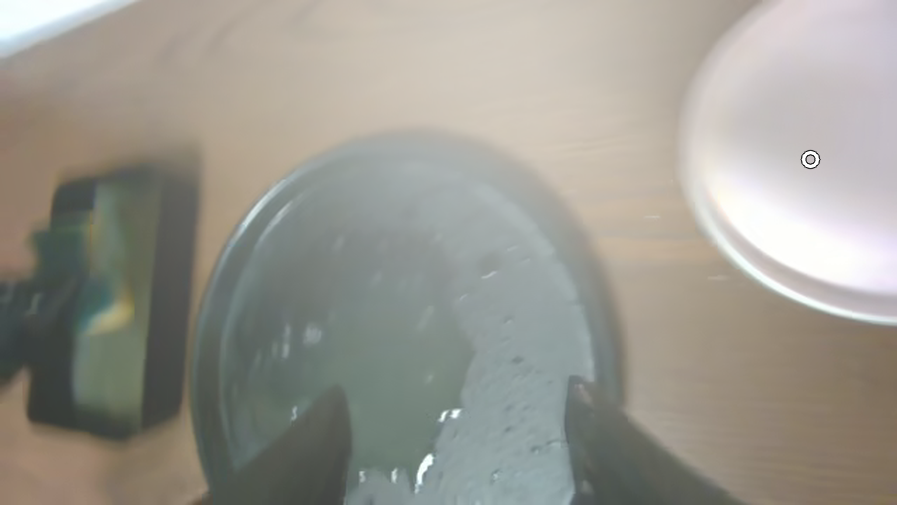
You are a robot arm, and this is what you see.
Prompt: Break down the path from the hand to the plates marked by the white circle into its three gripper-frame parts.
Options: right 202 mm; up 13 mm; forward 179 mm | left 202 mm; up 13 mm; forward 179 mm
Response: right 202 mm; up 13 mm; forward 179 mm

